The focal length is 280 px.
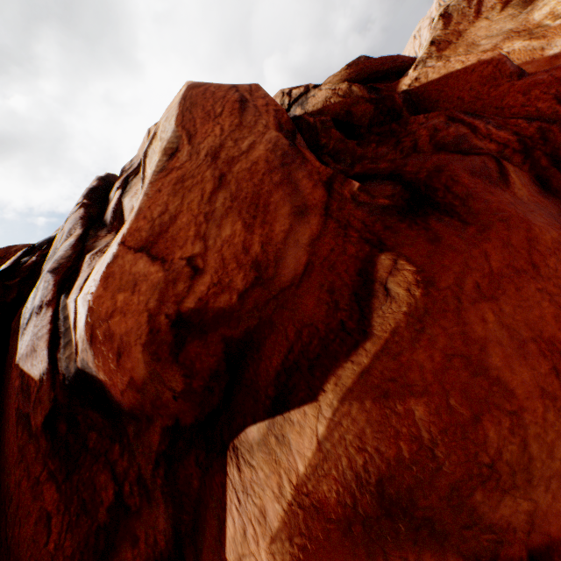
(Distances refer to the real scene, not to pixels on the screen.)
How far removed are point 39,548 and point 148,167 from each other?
16.6 feet

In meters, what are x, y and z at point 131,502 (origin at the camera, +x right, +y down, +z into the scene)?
(-1.63, 2.44, 3.08)

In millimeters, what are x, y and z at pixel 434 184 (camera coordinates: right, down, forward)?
(1477, -922, 2693)

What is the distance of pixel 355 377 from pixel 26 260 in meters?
7.35

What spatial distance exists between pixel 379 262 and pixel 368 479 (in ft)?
4.96

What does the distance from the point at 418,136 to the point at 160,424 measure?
5.08 metres

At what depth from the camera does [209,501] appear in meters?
2.64

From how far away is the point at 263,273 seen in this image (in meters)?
2.95

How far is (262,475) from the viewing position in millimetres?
2182

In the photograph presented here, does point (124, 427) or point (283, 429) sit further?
point (124, 427)

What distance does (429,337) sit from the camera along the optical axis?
193 cm

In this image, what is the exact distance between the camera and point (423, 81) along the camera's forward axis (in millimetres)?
6090

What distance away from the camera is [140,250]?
3.13 m

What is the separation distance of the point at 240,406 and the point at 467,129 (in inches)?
182

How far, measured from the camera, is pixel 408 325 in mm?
1983

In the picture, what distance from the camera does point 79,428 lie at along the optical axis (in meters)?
3.37

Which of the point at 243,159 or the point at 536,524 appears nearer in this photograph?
the point at 536,524

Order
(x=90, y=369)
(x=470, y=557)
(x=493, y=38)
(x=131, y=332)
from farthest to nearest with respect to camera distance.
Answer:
1. (x=493, y=38)
2. (x=90, y=369)
3. (x=131, y=332)
4. (x=470, y=557)

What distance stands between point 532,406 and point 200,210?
3.29 m

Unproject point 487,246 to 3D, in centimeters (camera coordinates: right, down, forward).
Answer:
(152, -25, 206)

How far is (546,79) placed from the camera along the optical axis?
14.6 ft

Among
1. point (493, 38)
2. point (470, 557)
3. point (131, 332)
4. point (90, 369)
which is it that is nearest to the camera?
point (470, 557)

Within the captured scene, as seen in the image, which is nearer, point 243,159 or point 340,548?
point 340,548
